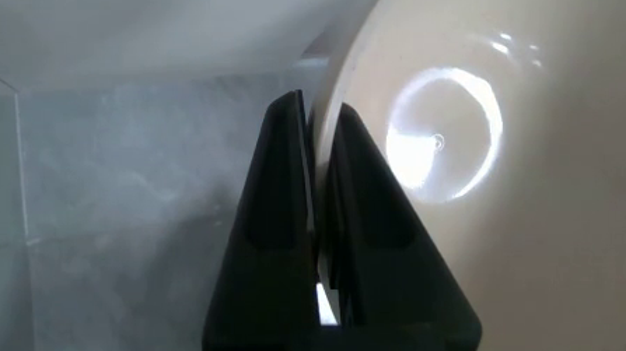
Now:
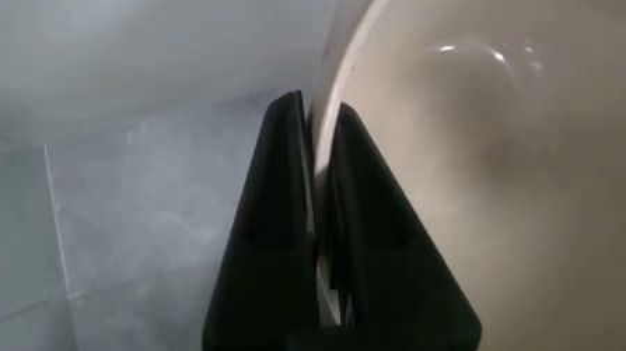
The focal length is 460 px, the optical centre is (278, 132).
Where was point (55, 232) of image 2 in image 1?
[19, 181]
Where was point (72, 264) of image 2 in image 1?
[33, 213]
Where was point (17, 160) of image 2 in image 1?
out of view
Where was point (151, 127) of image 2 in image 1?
[126, 93]
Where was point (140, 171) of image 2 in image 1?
[111, 132]
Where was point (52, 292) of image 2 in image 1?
[15, 236]
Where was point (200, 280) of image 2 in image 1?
[157, 237]
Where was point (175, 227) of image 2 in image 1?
[139, 187]
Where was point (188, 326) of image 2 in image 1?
[141, 278]
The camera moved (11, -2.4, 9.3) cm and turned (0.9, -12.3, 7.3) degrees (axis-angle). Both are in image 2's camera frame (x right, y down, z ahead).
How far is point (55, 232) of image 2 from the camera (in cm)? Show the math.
In image 1: (19, 181)
Lens distortion: small
Without the rotation = (19, 181) rotated by (-0.9, 12.3, -7.3) degrees = (144, 208)
Disparity in x = 144 - 55 = 89 px
Pixels from centre = 144 - 278 = -134 px
Depth = (focal length · move right - pixels from centre · move ahead) / disparity = (460 · 11 - (-134) · 9.3) / 89 = (5060 - (-1246.2)) / 89 = 6306.2 / 89 = 70.9 cm
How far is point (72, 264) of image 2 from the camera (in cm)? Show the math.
In image 1: (33, 213)
Lens distortion: small
Without the rotation = (33, 213) rotated by (-0.9, 12.3, -7.3) degrees = (159, 236)
Disparity in x = 159 - 72 = 87 px
Pixels from centre = 159 - 278 = -119 px
Depth = (focal length · move right - pixels from centre · move ahead) / disparity = (460 · 11 - (-119) · 9.3) / 87 = (5060 - (-1106.7)) / 87 = 6166.7 / 87 = 70.9 cm
